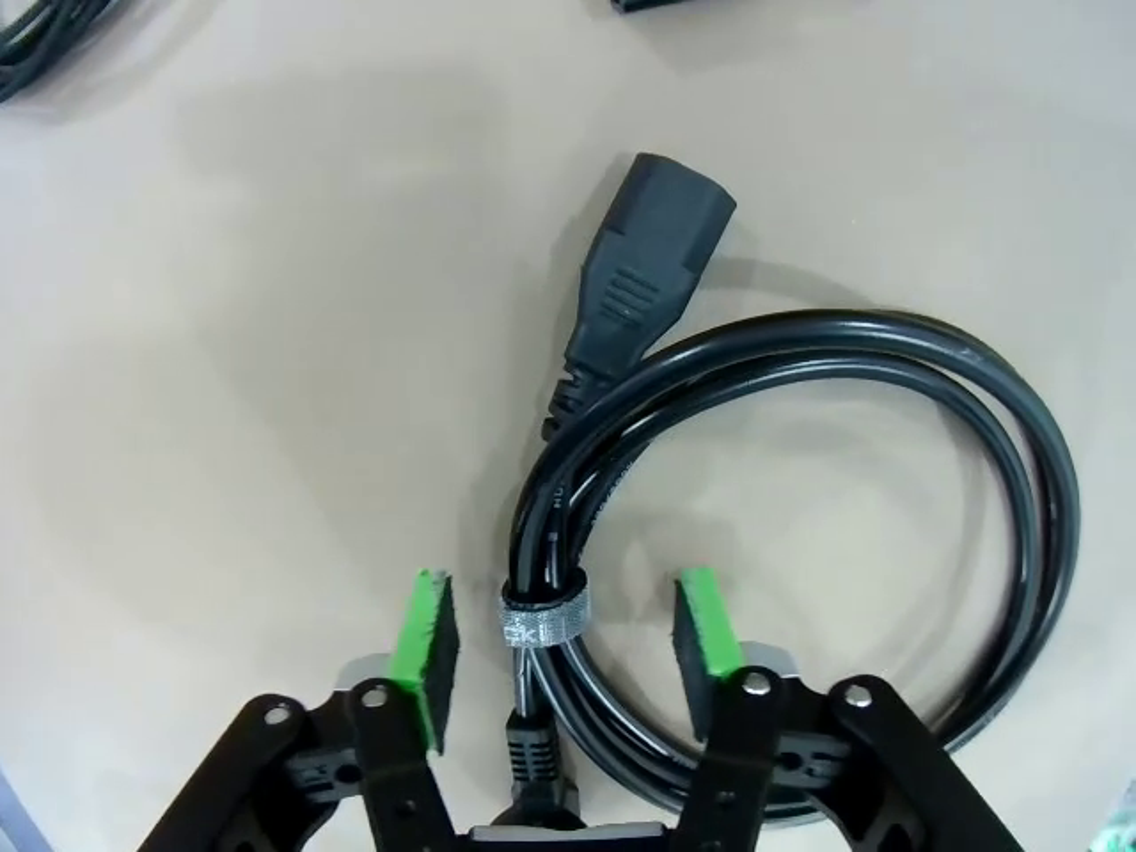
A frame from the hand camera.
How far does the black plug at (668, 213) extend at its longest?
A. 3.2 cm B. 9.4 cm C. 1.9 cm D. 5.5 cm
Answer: D
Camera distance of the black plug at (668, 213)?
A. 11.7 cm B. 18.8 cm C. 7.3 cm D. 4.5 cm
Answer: A
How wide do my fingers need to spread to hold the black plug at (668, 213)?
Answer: 1.9 cm.
